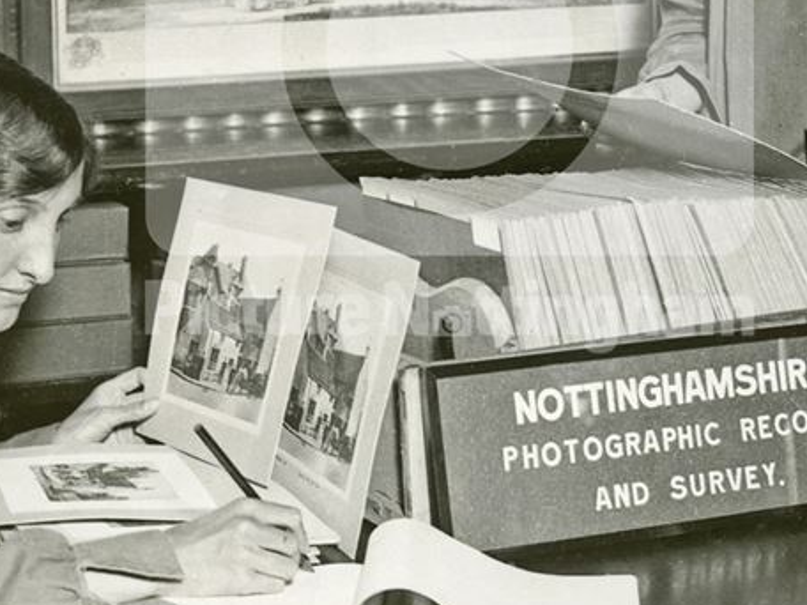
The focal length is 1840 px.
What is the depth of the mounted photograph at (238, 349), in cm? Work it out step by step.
Endpoints: (263, 191), (198, 457)
True span ≈ 27.0 cm
Apparent span = √((263 − 198)² + (457 − 191)²) = 274 px
Depth = focal length × true span ÷ apparent span = 1840 × 27.0 ÷ 274 = 181.3 cm
